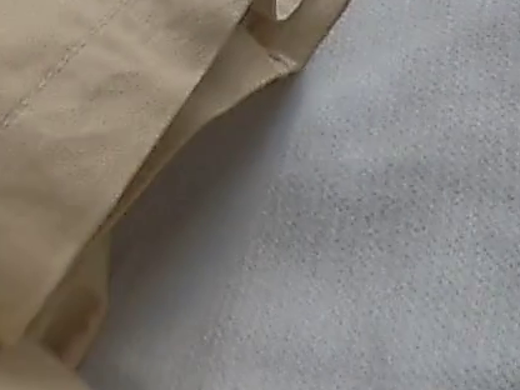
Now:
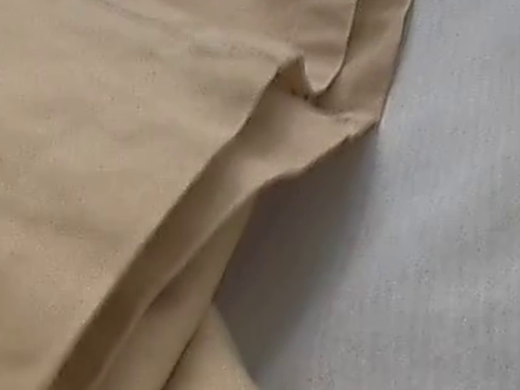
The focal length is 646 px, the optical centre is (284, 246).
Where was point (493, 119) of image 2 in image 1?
[409, 16]
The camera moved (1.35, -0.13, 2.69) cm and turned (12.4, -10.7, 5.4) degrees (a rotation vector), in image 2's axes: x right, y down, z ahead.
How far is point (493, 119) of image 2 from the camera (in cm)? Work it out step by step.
In image 1: (409, 16)
Lens distortion: too large to triangulate
Depth ~ 13.6 cm
